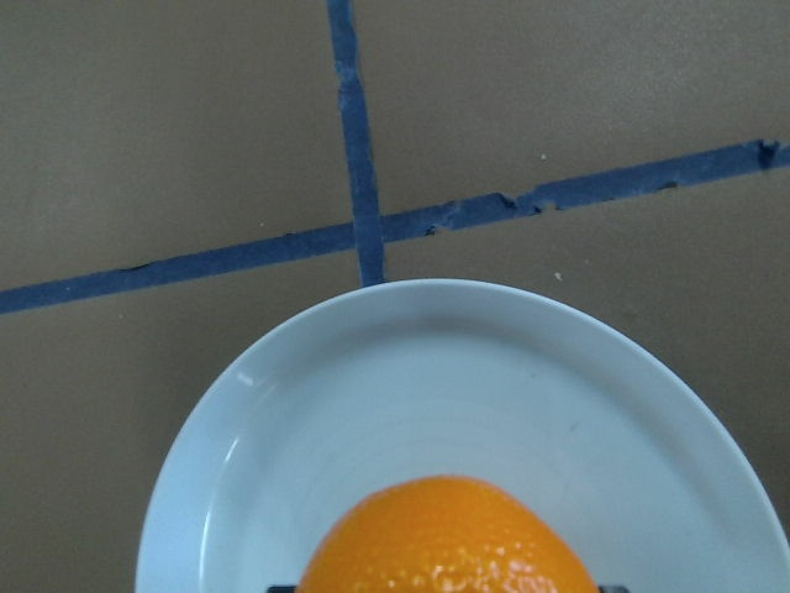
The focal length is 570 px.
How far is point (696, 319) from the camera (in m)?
0.169
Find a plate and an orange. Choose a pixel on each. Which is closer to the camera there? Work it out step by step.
Plate: at (372, 409), depth ≈ 18.6 cm
Orange: at (444, 538), depth ≈ 12.8 cm
Compare the depths: 12.8 < 18.6
Answer: orange
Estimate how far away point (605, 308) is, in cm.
17.6
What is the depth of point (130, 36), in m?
0.239
